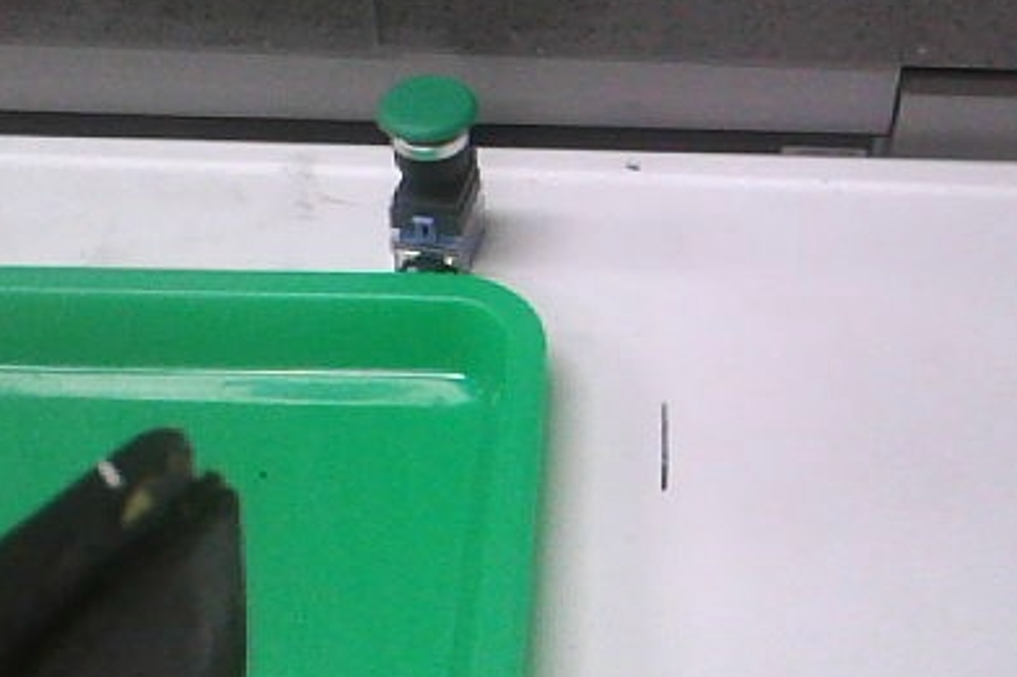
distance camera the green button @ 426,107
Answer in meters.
roughly 0.481 m
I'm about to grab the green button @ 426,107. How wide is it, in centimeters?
roughly 3.6 cm
